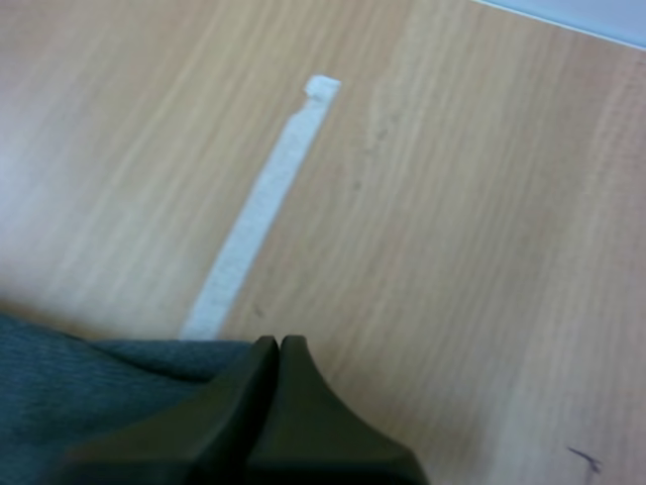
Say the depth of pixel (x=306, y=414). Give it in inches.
Approximately 2.7 inches.
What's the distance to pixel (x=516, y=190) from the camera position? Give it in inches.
Approximately 5.5 inches.
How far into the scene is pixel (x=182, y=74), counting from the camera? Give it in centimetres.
Approximately 16.0 centimetres.
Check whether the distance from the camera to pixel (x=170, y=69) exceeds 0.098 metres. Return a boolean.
True
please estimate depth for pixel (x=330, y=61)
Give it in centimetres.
Approximately 15.8 centimetres.
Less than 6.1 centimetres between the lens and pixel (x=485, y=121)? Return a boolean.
False
